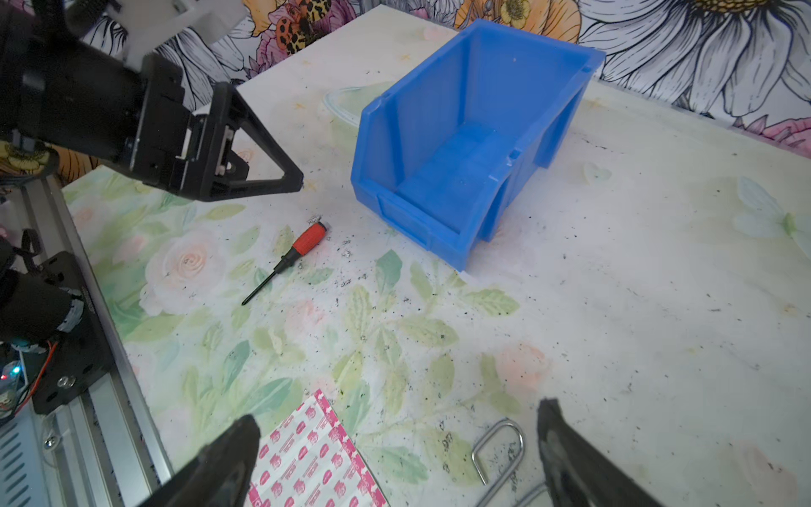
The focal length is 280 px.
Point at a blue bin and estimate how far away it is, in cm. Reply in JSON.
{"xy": [457, 134], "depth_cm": 41.0}
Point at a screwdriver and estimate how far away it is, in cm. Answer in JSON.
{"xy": [314, 235], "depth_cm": 33.3}
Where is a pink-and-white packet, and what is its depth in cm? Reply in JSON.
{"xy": [311, 470], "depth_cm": 23.7}
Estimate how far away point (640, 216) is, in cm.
32.1
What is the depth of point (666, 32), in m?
0.39
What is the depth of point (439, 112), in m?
0.36
